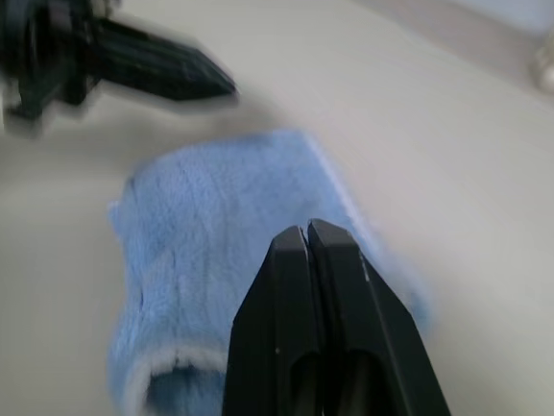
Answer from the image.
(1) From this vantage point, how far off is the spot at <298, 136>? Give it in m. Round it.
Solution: About 0.23 m from the camera.
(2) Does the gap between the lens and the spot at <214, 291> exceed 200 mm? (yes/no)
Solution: no
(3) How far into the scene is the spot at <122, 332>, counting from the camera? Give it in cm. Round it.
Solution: The camera is 11 cm from the spot at <122, 332>.
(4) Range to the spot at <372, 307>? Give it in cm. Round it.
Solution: Estimated at 6 cm.
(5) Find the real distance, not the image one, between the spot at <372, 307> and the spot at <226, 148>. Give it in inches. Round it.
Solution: I get 6 in.
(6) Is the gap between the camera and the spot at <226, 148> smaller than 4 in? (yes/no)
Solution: no
